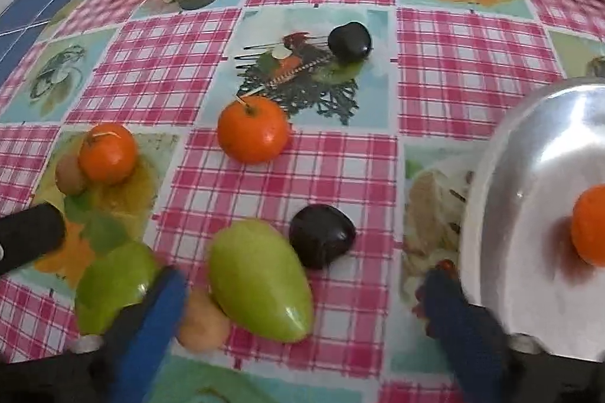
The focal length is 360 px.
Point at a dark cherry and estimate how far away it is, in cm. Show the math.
Location: (320, 231)
Endpoints: (303, 208), (336, 257)
Span in pixels = √((336 − 303)² + (257 − 208)²) = 59 px
Actual span ≈ 2.6 cm
Distance from the camera = focal length × actual span / span in pixels = 360 × 2.6 / 59 = 15.9 cm
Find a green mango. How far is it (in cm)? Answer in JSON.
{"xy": [258, 279], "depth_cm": 13.0}
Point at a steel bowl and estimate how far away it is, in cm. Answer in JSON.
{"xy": [576, 135], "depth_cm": 16.7}
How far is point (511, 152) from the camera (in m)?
0.151
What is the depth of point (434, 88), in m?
0.210
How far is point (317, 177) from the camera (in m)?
0.188
